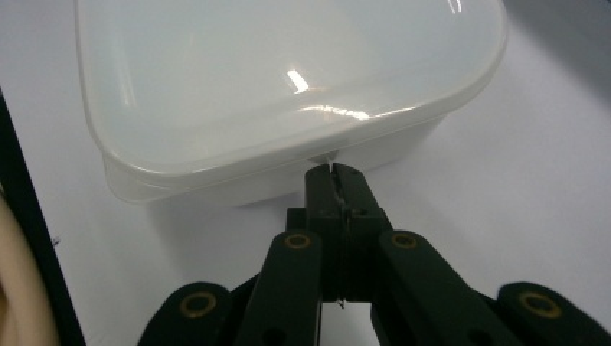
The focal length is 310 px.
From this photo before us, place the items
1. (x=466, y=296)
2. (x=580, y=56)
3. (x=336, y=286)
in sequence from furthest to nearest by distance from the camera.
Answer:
(x=580, y=56) → (x=336, y=286) → (x=466, y=296)

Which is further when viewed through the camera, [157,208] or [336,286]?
[157,208]

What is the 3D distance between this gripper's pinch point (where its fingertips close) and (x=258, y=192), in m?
0.037

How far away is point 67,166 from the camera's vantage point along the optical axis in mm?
157

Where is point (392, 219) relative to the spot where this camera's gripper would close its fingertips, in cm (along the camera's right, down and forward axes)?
(3.0, 1.4, 2.7)

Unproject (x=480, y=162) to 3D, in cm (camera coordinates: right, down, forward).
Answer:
(8.1, -0.5, 14.3)

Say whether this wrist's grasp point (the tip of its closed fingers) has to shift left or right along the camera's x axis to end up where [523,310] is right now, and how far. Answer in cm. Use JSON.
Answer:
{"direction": "right", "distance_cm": 2.8}

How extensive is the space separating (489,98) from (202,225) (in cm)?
15.0

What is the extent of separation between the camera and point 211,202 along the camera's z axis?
0.147 metres

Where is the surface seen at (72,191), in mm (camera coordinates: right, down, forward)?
(-114, 9, 153)

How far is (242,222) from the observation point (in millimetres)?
144

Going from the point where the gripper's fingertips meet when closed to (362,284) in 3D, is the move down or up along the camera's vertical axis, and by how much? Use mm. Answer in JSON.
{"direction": "down", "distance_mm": 22}

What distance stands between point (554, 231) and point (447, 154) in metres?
0.054

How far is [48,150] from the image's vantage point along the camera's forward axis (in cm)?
16.0

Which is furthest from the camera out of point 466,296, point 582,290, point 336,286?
point 582,290

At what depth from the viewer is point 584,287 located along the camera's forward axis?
12.6 cm

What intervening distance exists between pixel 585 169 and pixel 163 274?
0.638 ft

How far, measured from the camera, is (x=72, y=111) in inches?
6.51

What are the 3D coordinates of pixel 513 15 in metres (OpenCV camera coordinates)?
(0.110, -0.083, 0.163)

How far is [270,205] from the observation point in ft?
0.452

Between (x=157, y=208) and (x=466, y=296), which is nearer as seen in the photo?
(x=466, y=296)

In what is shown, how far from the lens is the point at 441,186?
0.142 meters

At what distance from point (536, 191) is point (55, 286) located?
0.222 meters

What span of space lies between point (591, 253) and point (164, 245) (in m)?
0.184

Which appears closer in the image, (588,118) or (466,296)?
(466,296)

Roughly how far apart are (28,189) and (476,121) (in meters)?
0.223

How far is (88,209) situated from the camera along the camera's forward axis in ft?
0.492
